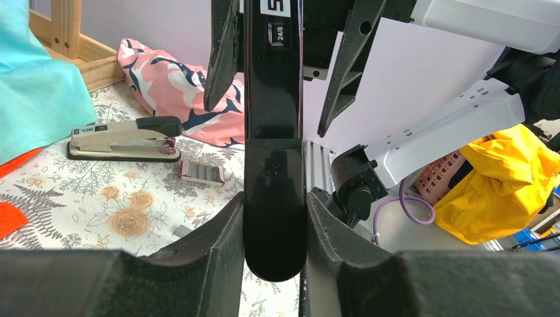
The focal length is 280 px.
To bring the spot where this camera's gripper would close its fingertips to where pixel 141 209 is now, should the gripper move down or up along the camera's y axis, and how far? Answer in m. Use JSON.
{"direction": "down", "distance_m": 0.044}

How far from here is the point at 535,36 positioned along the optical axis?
0.309 m

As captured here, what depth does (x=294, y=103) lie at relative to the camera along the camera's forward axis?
12.6cm

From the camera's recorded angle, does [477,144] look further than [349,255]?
Yes

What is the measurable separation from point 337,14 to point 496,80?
28.1 centimetres

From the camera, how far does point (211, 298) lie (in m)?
0.067

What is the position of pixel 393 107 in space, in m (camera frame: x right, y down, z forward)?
(0.278, -0.135, 0.704)

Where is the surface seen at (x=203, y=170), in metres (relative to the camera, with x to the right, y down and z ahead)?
(-0.132, 0.015, 0.481)

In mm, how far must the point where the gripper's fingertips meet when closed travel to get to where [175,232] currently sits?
262

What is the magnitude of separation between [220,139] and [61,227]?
30.6 cm

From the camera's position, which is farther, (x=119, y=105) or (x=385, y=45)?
(x=385, y=45)

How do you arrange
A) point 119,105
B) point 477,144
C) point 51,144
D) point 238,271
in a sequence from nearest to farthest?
1. point 238,271
2. point 51,144
3. point 119,105
4. point 477,144

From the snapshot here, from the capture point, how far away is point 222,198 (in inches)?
17.90

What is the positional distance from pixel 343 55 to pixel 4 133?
40.4 centimetres

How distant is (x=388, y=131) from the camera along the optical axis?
0.739 metres

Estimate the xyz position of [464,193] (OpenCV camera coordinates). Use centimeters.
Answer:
(42.6, 7.5, 65.5)

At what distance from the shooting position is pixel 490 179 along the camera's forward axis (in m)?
0.612

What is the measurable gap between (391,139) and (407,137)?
0.025 meters

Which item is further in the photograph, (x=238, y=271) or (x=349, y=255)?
(x=238, y=271)

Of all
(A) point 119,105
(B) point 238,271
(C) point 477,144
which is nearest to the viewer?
(B) point 238,271

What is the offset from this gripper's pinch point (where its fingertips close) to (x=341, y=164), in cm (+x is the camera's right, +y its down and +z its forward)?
(9.5, -1.4, 29.5)

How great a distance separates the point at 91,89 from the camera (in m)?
0.520

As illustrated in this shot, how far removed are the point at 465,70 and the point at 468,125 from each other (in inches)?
14.24

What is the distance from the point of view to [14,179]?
329 millimetres

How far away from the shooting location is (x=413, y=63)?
645mm

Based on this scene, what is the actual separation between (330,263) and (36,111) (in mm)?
476

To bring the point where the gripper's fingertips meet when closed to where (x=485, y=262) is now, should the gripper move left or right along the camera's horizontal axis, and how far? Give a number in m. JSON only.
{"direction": "right", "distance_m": 0.026}
